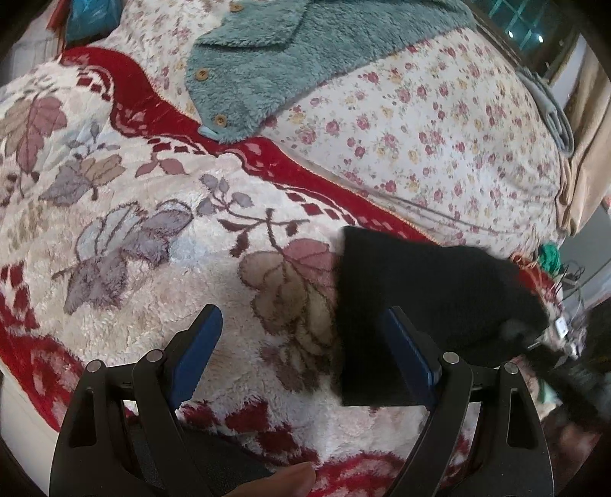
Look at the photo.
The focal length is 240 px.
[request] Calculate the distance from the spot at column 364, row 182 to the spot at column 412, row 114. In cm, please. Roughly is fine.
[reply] 19 centimeters
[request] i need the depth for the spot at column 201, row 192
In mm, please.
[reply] 214 millimeters
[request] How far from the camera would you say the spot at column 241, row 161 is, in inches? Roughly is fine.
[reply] 11 inches
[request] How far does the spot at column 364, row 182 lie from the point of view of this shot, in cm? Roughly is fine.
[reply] 43 centimeters
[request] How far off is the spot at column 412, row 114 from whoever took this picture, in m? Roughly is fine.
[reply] 0.38 meters
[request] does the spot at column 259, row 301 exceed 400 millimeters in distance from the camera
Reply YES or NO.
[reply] NO
